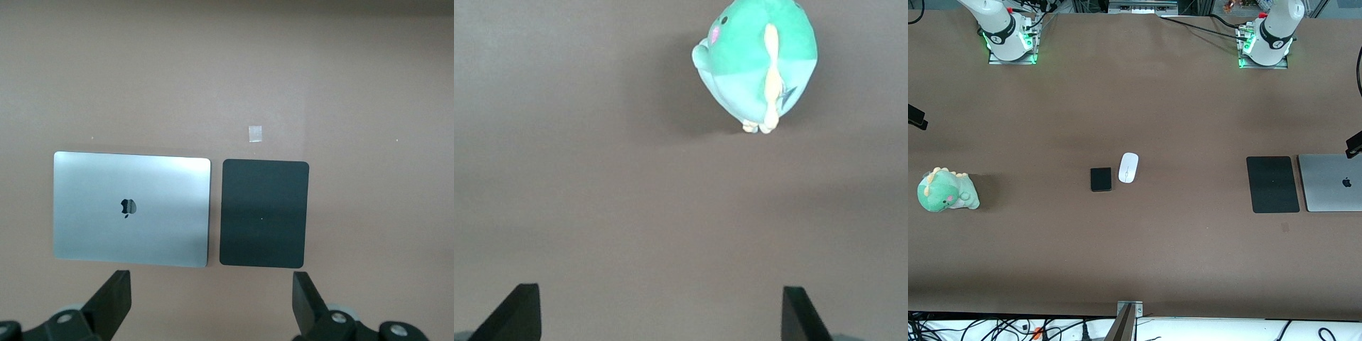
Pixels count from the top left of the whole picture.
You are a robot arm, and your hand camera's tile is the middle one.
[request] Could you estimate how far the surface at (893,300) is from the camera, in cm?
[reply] 61.2 cm
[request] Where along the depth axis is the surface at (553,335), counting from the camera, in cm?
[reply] 64.5 cm
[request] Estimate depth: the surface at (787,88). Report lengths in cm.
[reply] 36.4 cm
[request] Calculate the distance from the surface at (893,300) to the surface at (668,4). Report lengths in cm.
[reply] 53.3 cm
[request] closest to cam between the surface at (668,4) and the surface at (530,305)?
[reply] the surface at (530,305)
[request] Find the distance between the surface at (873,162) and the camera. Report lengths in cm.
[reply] 56.0 cm
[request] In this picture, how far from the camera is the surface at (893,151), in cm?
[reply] 55.5 cm
